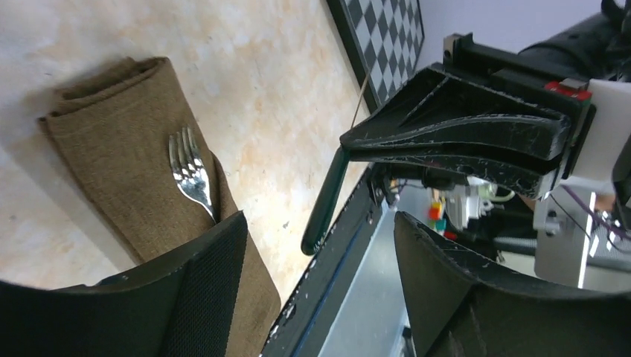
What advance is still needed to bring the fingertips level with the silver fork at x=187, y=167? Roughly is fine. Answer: 6cm.
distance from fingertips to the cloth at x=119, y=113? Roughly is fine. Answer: 12cm.
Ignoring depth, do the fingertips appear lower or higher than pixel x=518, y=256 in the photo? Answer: Higher.
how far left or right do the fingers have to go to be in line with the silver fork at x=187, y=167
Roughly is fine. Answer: Left: 9cm.
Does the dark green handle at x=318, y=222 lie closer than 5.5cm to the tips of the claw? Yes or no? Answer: Yes.
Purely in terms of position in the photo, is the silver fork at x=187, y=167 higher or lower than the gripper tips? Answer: Higher.
